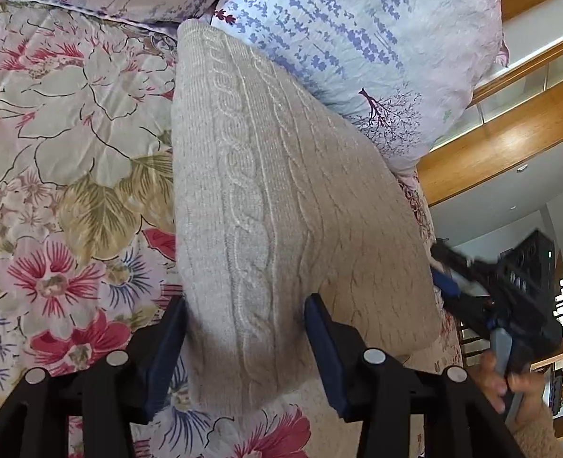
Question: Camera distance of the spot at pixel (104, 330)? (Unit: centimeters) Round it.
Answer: 10cm

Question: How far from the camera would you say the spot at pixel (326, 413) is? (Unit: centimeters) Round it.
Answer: 16cm

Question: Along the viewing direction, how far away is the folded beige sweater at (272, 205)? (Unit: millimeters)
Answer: 118mm

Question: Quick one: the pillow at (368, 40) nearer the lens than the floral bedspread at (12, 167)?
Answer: no

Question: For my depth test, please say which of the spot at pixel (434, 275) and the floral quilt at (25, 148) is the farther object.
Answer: the spot at pixel (434, 275)

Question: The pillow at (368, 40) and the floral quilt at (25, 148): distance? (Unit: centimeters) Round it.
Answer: 28cm

